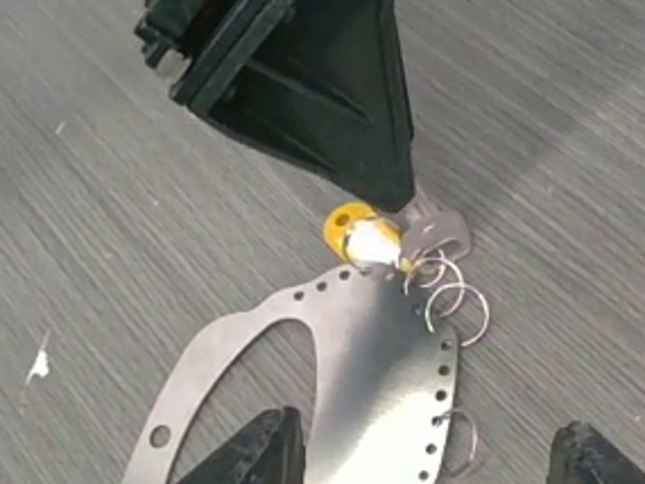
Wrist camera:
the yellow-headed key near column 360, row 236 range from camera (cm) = 38.4
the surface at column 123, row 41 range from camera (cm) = 49.2
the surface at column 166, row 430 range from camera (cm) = 37.7
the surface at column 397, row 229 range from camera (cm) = 38.2
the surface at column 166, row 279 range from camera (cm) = 41.2
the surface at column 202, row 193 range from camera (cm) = 42.8
